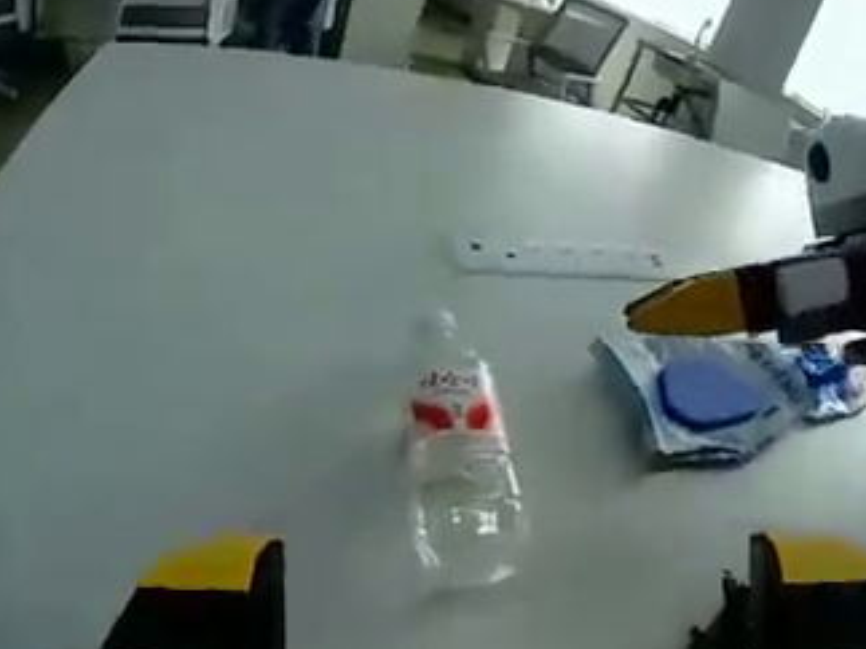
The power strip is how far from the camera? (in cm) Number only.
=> 51.7
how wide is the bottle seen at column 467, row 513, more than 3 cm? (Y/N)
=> Y
